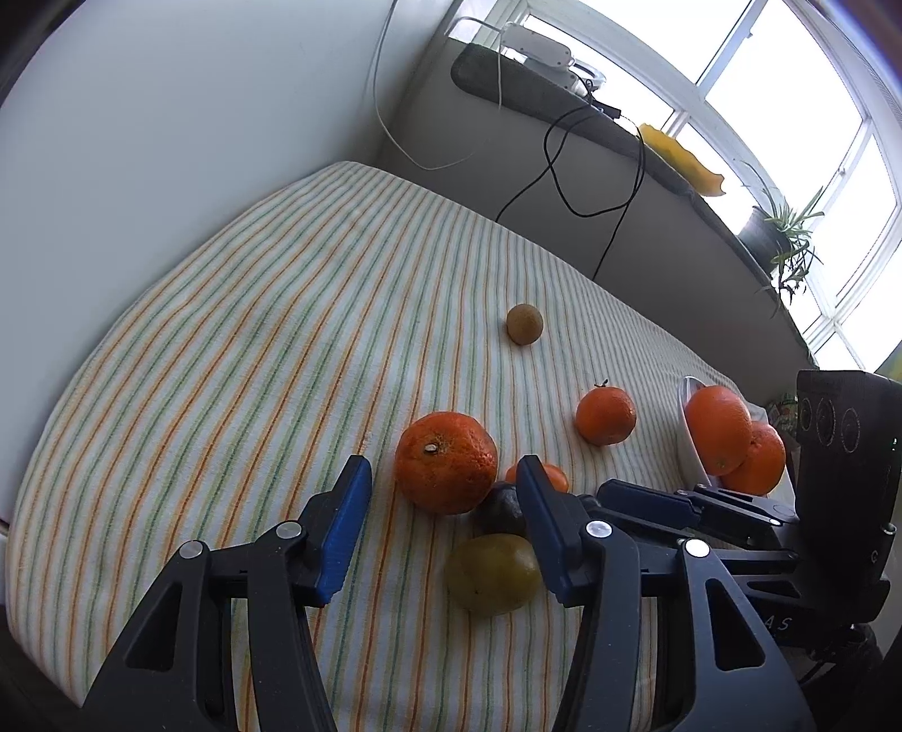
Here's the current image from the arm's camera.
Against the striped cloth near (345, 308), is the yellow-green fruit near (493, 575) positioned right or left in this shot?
right
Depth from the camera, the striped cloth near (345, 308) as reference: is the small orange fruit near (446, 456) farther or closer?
closer
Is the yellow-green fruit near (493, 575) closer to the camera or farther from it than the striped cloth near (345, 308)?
closer
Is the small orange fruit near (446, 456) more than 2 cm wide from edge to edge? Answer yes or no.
yes
